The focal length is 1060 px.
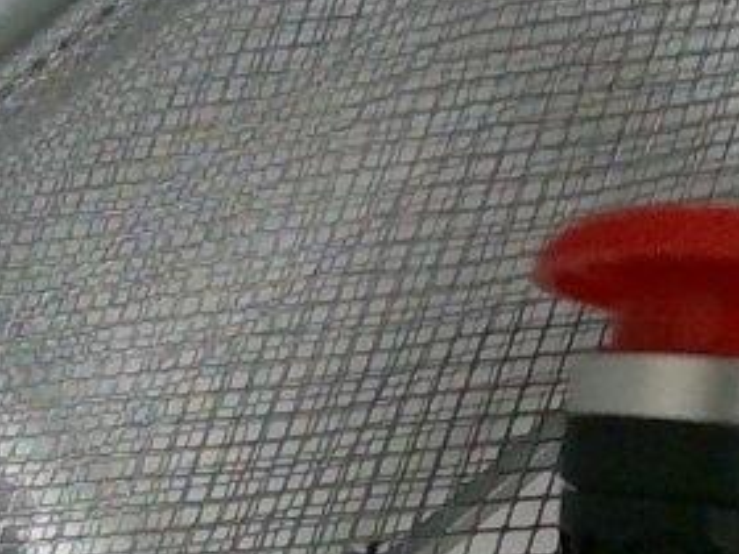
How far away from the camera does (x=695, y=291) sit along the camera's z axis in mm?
89

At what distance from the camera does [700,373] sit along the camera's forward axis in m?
0.087

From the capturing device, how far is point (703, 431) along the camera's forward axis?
0.085 metres

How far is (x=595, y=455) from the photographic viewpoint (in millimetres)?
91
